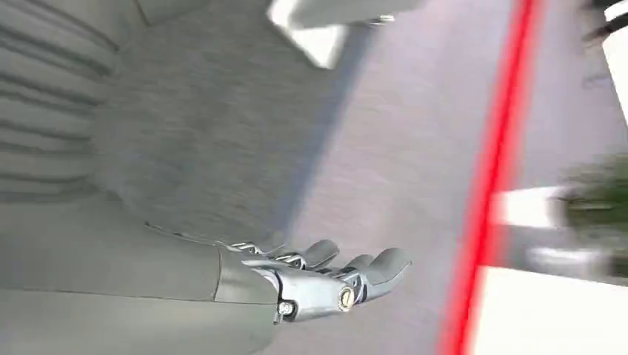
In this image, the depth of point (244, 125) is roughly 1.25 m.
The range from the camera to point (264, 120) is 1.31 m.
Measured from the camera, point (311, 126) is 1.44 m away.
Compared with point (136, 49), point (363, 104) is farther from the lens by 0.61 m.
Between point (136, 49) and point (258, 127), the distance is 0.49 m.
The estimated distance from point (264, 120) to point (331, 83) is 0.42 m.
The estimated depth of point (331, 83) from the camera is 1.53 m.
